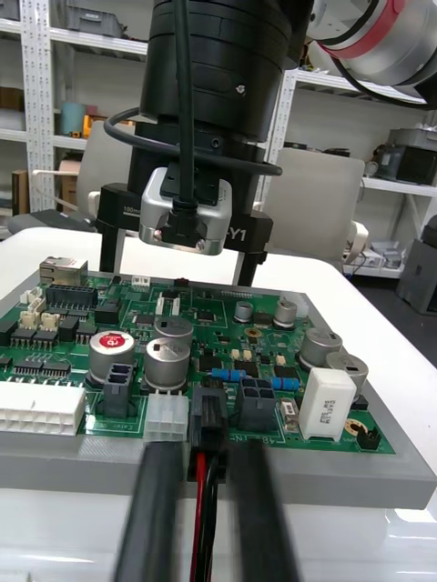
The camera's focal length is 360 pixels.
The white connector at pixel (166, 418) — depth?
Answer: 11.9 cm or so.
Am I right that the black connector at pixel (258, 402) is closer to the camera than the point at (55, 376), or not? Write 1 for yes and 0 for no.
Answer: 1
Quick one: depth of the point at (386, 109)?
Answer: 276.4 cm.
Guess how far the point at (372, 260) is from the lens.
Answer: Maybe 277.2 cm.
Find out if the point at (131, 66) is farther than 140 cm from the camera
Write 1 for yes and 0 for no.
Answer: 1
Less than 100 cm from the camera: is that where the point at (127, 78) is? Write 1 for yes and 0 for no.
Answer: 0
